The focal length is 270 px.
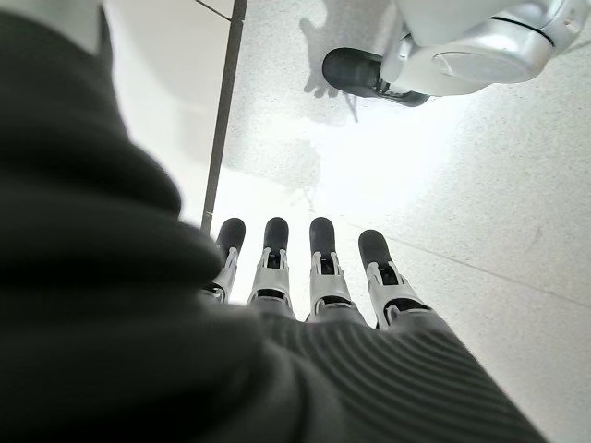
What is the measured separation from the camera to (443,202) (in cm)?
47.2

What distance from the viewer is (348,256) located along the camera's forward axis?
0.53 meters

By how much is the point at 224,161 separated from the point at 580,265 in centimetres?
68.9

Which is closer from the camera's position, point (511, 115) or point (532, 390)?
point (511, 115)

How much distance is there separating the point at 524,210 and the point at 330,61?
418mm

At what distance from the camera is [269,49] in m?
0.43

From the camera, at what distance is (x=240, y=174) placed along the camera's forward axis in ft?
1.72

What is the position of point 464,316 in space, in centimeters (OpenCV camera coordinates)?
(38.8, 18.3, 54.5)

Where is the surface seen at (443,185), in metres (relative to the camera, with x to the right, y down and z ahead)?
(0.292, -0.068, 0.461)

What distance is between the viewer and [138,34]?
26.6cm

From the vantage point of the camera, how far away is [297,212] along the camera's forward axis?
1.736 ft

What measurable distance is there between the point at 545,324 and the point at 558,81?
0.45 meters

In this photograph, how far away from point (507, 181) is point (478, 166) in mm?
58

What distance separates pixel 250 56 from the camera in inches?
17.38

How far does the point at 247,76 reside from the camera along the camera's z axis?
454 mm

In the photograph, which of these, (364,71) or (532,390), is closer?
(364,71)

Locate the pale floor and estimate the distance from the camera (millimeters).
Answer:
(479, 185), 457 millimeters
